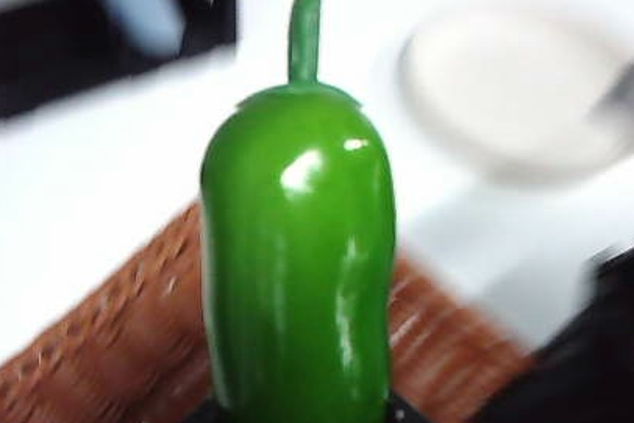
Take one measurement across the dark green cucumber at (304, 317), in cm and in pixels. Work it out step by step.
Actual size ≈ 2.7 cm
Endpoints: (205, 319), (388, 316)
Size in pixels = √((388 − 205)² + (319 − 316)²) = 183 px
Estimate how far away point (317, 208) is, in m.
0.09
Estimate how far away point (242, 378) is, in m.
0.10
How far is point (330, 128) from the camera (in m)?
0.09
